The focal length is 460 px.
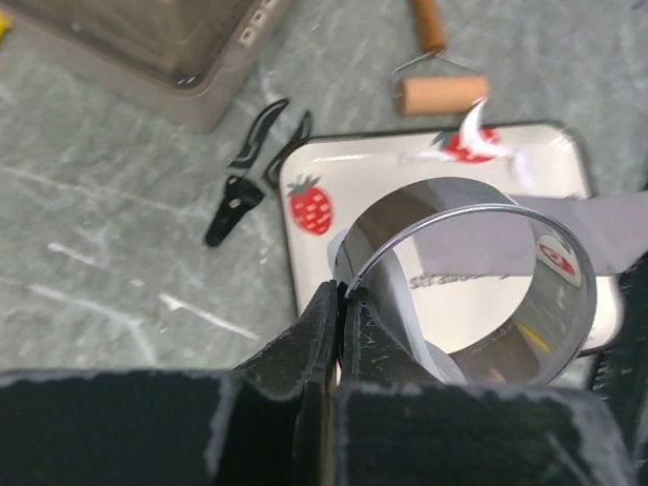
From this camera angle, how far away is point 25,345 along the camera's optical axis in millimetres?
423

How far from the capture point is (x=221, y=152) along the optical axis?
477 mm

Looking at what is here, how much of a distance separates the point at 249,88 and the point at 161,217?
16.5cm

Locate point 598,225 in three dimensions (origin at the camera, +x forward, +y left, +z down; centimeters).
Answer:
(27.9, -17.9, -1.1)

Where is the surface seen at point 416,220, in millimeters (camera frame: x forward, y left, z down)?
(124, -26, -6)

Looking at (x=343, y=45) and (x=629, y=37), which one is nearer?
(x=343, y=45)

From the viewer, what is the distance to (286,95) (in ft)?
1.633

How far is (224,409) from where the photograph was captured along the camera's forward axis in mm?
34

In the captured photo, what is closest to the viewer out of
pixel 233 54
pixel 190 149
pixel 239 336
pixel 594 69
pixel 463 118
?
pixel 233 54

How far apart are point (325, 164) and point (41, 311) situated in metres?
0.298

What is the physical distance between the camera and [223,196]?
0.466m

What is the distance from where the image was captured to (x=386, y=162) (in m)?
0.489

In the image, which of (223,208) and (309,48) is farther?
(309,48)

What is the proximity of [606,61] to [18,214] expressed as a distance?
27.10 inches

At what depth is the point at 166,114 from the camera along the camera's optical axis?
0.456m

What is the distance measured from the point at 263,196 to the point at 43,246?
0.205 metres

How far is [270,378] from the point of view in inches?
2.99

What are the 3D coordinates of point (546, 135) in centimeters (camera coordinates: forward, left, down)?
(50.9, -26.1, -12.7)

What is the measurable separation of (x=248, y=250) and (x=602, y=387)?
0.402 meters

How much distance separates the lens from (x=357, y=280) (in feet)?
0.414

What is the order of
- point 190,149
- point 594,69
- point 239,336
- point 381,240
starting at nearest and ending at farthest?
1. point 381,240
2. point 239,336
3. point 190,149
4. point 594,69

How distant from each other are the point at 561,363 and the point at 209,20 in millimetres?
336

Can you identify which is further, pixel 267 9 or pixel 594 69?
pixel 594 69
